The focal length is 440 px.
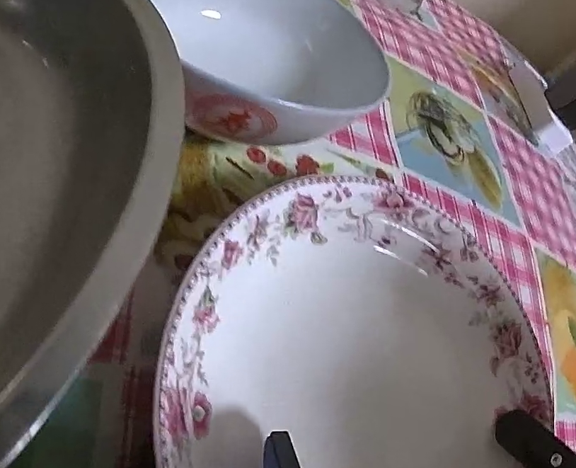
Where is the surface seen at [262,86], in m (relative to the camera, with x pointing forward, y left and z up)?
(0.195, 0.009, 0.069)

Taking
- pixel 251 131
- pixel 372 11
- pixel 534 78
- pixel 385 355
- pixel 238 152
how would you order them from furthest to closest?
1. pixel 534 78
2. pixel 372 11
3. pixel 238 152
4. pixel 385 355
5. pixel 251 131

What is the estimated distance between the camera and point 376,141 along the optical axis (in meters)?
0.237

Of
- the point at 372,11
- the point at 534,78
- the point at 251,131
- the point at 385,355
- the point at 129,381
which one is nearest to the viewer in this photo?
the point at 129,381

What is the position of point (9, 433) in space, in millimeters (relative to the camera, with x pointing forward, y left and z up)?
(53, 44, -30)

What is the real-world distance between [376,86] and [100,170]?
0.114m

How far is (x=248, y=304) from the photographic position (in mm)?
140

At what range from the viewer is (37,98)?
0.121 meters

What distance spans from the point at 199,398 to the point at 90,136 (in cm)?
8.3

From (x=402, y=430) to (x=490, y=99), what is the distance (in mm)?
334

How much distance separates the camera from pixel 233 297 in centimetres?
13.6

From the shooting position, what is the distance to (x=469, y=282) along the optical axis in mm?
187

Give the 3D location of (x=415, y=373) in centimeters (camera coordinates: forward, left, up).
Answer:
(16.7, -5.4, -5.4)

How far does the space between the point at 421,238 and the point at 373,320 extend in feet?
0.137

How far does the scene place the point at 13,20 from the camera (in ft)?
0.406

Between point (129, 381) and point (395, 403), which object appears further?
point (395, 403)

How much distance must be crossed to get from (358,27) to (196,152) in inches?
3.85

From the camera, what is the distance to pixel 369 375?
15.7 cm

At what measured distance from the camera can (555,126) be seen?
396mm

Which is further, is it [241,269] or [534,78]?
[534,78]

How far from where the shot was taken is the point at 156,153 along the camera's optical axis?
0.093 metres

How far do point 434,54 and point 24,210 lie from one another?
0.359 meters

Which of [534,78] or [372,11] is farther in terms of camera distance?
[534,78]
